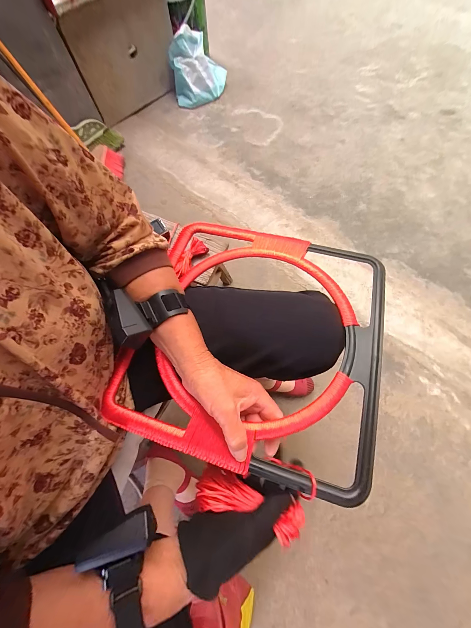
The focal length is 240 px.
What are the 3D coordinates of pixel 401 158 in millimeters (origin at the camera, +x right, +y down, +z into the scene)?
(787, -740, 1141)

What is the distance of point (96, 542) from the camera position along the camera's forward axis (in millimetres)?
239

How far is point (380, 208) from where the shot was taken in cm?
106.8

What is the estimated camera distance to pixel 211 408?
0.251 m

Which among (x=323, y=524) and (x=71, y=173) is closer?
(x=71, y=173)

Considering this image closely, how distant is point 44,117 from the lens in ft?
0.718

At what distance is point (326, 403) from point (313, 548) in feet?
2.034

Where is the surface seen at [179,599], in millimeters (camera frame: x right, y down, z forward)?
(-54, 279, 235)

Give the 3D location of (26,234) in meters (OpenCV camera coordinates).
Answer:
(-0.169, -0.064, 0.195)

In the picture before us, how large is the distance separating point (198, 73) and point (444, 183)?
1450 mm

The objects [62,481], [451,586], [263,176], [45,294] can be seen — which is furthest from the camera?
[263,176]

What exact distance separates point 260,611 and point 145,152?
1.848 m

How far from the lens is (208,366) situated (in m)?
0.273

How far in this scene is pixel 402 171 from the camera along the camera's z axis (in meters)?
1.176

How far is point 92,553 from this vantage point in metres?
0.233

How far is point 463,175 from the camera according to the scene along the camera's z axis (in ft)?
3.698

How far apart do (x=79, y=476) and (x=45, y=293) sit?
21.2 centimetres

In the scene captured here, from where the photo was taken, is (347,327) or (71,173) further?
(347,327)

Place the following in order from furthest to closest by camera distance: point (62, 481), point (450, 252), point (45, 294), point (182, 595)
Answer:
point (450, 252)
point (62, 481)
point (182, 595)
point (45, 294)

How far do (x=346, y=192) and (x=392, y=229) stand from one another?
26.9 centimetres

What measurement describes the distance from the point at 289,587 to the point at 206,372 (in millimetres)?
724

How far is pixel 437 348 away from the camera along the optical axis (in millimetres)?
816

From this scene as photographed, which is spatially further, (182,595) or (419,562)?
(419,562)
